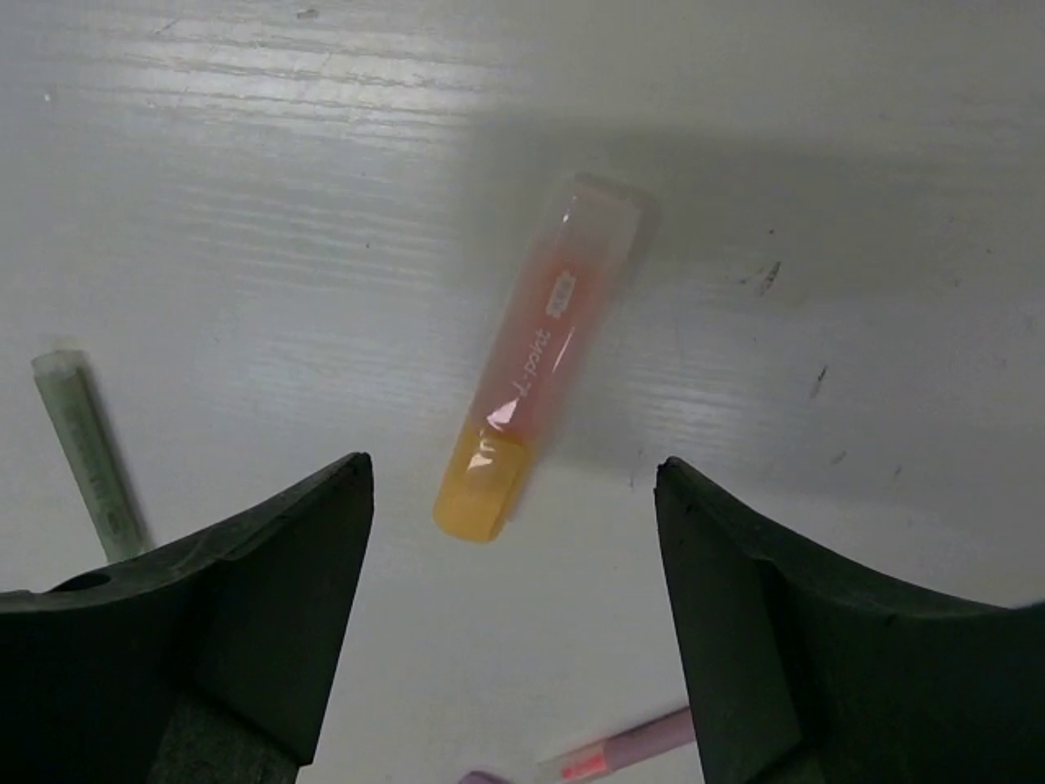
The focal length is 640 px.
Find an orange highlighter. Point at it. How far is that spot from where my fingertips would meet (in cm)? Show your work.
Where the fingertips would meet: at (511, 470), depth: about 14.9 cm
Orange highlighter: at (578, 253), depth: about 17.0 cm
Forward = object depth - fingertip depth = 17.0 - 14.9 = 2.1 cm
Right of the fingertips: about 1.7 cm
Down from the fingertips: about -5.4 cm
Total distance = sqrt(forward^2 + right^2 + down^2) = sqrt(2.1^2 + 1.7^2 + (-5.4)^2) = 6.0 cm
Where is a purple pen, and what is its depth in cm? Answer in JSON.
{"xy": [665, 734], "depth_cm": 26.2}
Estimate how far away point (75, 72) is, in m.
0.162
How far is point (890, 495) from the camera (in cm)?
20.4
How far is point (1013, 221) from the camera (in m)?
0.162
